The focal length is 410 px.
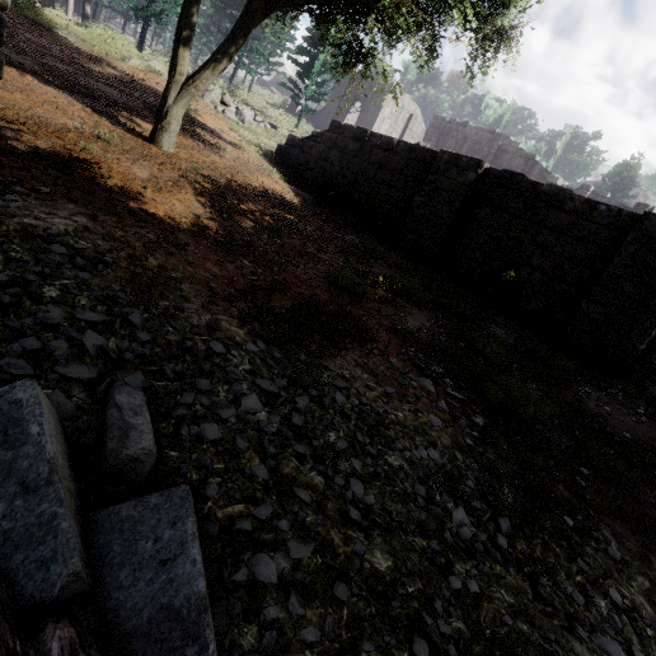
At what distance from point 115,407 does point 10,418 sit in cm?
72

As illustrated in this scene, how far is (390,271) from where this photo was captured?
936 cm

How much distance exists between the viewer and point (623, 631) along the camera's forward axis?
321cm

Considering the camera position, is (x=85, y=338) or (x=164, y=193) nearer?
(x=85, y=338)

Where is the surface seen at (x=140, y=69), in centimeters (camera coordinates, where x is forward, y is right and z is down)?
(1529, -732, -1011)

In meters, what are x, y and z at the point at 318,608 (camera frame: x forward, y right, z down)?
(2.40, -0.06, 1.60)

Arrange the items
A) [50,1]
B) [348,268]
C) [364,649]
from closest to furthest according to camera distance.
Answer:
[364,649] < [348,268] < [50,1]

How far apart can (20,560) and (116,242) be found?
12.5 ft

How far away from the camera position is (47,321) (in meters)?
3.25

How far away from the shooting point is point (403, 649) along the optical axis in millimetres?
2415

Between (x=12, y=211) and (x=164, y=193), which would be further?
(x=164, y=193)

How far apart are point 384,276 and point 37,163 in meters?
6.18

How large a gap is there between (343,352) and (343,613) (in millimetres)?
3009

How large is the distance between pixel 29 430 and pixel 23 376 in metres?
0.96

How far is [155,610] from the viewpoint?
1887 millimetres

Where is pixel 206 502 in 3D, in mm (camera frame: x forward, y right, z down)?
(2650, -783, 1118)

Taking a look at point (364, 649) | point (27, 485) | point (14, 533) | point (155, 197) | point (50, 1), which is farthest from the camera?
point (50, 1)

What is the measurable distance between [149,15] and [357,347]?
27.4 meters

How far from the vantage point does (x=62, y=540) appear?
177 centimetres

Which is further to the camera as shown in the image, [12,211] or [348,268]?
[348,268]

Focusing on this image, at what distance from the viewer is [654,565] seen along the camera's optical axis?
4.02 meters

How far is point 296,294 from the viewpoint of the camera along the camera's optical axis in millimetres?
5504

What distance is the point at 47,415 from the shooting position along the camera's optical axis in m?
2.21
